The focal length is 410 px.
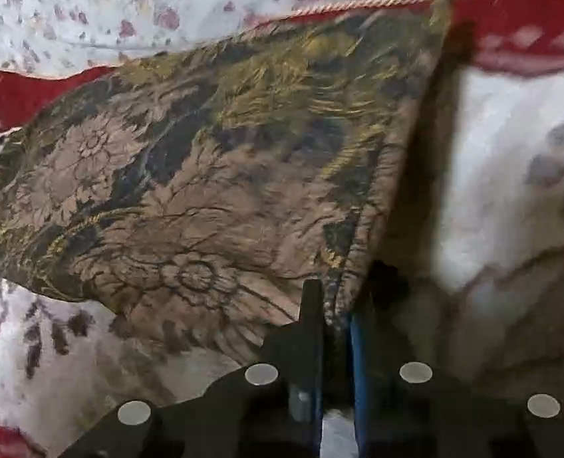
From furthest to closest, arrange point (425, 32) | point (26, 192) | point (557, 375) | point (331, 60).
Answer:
1. point (26, 192)
2. point (331, 60)
3. point (425, 32)
4. point (557, 375)

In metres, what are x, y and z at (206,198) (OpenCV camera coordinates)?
(-0.038, -0.015, 0.202)

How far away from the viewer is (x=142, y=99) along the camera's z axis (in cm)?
30.7

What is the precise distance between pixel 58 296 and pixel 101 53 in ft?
1.39

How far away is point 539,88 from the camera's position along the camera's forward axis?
0.20 metres

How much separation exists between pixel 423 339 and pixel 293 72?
17.3 centimetres

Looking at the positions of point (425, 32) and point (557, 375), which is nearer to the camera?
point (557, 375)

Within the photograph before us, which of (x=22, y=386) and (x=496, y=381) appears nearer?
(x=496, y=381)

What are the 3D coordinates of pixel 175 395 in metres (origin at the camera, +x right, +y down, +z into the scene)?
(-0.051, 0.080, 0.180)

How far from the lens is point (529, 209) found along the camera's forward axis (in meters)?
0.16

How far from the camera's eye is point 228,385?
0.08 metres

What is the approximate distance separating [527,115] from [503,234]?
0.270 feet

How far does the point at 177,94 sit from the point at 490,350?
0.850 feet

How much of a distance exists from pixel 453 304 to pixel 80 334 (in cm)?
21.2

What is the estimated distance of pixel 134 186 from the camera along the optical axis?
0.24m

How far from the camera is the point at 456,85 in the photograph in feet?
0.74

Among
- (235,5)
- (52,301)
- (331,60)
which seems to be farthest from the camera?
(235,5)

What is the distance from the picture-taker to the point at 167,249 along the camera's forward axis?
0.19m

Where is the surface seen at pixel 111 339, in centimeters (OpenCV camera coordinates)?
(-9.9, 6.5, 21.8)

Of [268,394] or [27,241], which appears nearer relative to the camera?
[268,394]

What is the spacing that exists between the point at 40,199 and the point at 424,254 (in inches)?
11.01

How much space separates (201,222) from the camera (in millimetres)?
193

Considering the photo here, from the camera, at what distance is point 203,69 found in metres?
0.30
